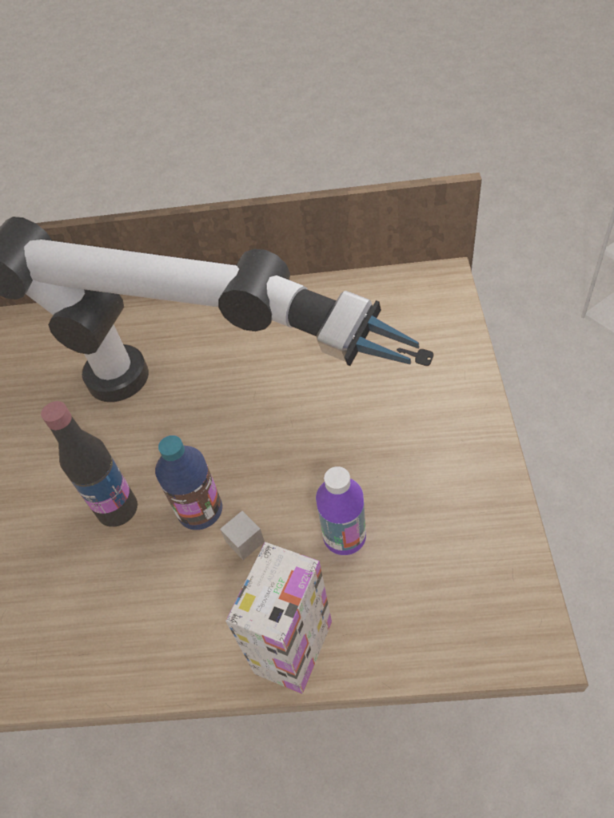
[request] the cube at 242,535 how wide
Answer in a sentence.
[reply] I'd estimate 4.3 cm.
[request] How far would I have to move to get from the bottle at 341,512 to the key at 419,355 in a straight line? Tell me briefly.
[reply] Around 22.5 cm, point to point.
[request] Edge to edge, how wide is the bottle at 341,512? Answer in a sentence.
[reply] My estimate is 5.6 cm.
